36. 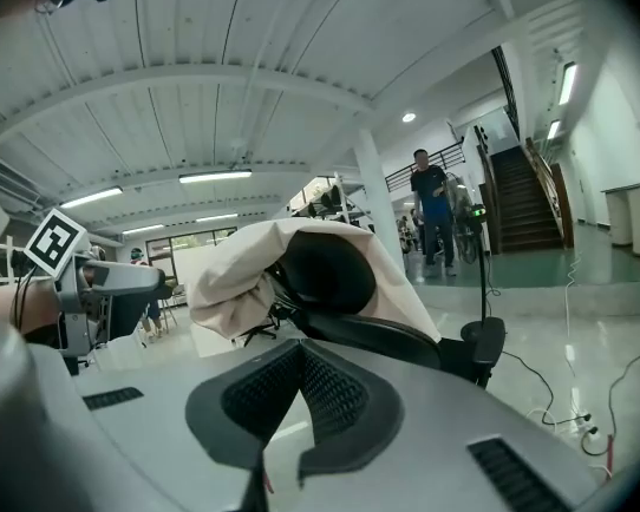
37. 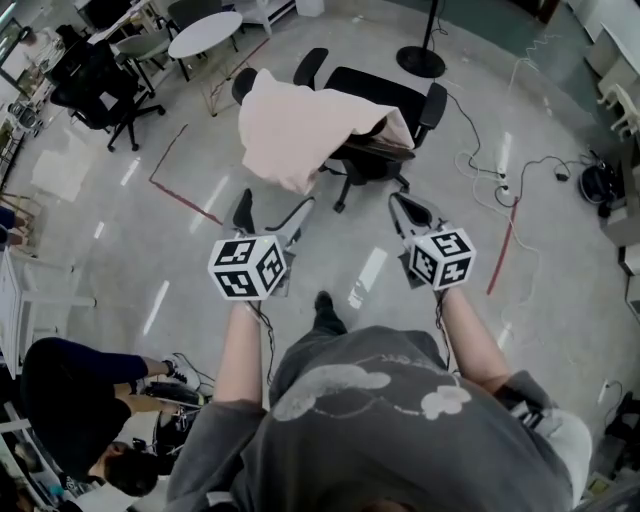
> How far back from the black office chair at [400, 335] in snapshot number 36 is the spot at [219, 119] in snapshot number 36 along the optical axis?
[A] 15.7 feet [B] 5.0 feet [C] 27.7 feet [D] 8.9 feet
[B]
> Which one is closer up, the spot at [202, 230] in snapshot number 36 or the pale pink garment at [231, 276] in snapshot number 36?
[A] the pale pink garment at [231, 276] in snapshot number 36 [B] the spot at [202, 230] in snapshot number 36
[A]
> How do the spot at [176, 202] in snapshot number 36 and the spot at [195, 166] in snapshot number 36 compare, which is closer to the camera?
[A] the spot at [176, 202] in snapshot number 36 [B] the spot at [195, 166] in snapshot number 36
[B]
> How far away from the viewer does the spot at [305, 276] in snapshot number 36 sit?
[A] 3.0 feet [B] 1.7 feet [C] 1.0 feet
[C]
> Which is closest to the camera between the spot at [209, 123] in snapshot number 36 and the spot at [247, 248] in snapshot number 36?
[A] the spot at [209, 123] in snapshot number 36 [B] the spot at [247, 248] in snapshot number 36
[B]
